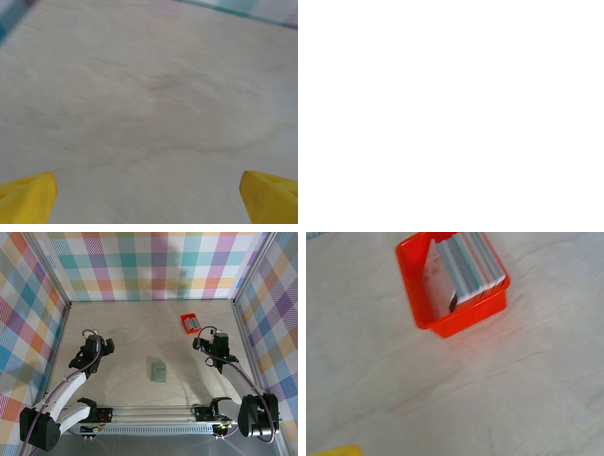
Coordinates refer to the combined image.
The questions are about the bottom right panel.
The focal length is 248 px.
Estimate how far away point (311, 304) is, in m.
0.35
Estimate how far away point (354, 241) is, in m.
0.38
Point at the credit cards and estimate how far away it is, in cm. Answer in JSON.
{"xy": [469, 265], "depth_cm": 23.5}
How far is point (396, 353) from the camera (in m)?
0.27
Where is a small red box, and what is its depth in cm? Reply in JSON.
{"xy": [419, 291], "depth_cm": 27.3}
